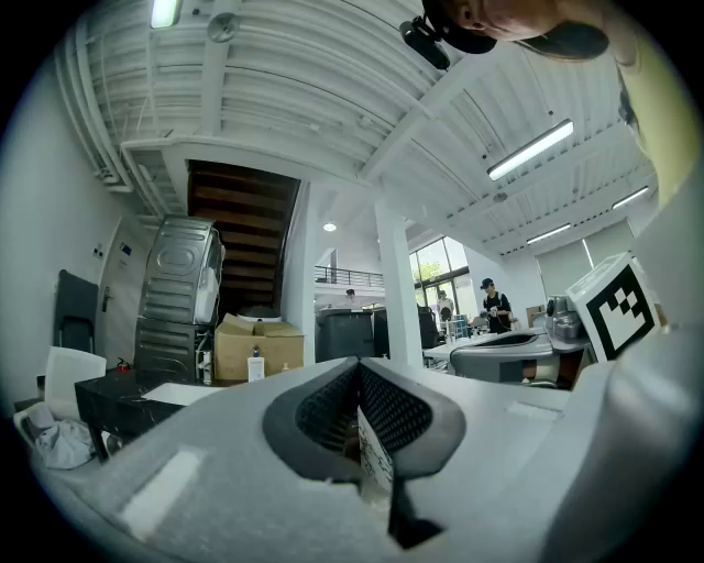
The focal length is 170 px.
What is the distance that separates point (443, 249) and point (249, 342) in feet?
22.943

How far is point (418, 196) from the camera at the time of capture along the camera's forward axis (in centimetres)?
220.2

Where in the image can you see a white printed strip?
(376, 446)

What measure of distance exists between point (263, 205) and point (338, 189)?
0.903 meters

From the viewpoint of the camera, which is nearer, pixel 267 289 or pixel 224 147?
pixel 224 147

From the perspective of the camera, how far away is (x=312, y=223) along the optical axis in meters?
1.504

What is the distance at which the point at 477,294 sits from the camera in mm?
5039

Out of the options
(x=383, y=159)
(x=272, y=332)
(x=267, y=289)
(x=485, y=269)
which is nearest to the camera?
(x=272, y=332)

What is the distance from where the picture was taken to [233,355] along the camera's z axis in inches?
30.15

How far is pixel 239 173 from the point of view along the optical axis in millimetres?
1421

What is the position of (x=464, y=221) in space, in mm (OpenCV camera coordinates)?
(1887, -989, 2483)

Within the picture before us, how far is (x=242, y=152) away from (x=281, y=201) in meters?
0.757

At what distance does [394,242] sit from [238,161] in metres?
1.766

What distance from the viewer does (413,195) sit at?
2.189 meters

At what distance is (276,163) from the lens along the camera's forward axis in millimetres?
1323

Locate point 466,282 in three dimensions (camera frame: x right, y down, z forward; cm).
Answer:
(421.4, 12.4, 558.9)

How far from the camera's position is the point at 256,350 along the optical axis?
814 mm

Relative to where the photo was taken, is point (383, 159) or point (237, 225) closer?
point (383, 159)
